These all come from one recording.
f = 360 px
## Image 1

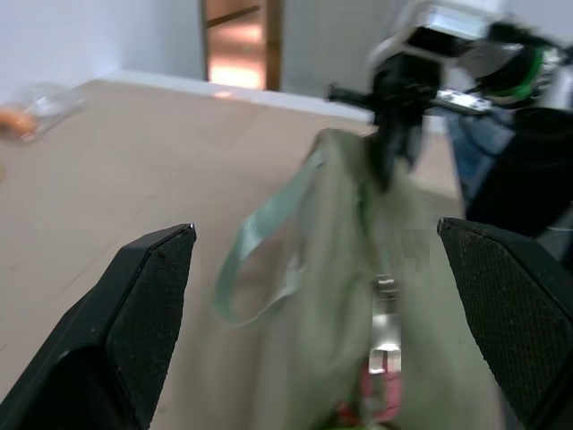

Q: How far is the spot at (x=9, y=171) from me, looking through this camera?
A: Approximately 474 millimeters.
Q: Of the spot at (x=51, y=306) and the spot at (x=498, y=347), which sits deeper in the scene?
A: The spot at (x=51, y=306).
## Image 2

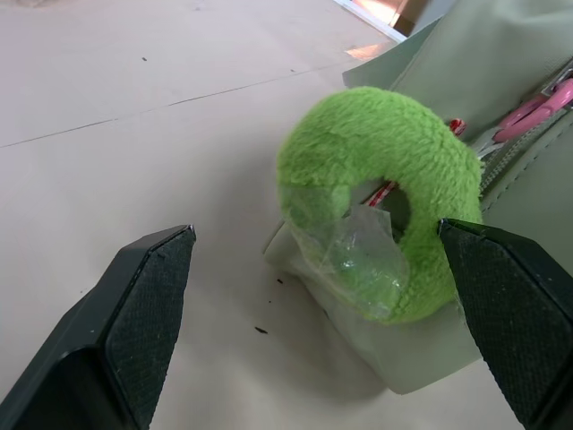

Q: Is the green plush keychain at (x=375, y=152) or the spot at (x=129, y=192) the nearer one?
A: The green plush keychain at (x=375, y=152).
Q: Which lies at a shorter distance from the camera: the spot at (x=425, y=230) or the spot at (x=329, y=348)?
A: The spot at (x=425, y=230).
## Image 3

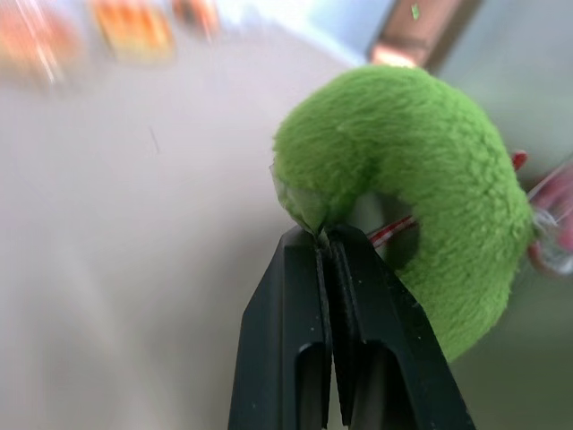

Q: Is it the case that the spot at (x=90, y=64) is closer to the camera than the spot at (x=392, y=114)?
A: Nope.
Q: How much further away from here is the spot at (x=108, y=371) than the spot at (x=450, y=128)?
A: Approximately 68 millimeters.
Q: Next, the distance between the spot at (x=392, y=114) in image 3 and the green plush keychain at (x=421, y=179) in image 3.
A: Approximately 16 millimeters.
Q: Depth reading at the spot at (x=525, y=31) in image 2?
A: Approximately 118 millimeters.
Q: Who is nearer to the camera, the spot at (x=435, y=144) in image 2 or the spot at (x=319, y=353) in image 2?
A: The spot at (x=435, y=144) in image 2.
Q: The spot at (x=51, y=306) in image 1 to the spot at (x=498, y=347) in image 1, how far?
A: Approximately 347 millimeters.
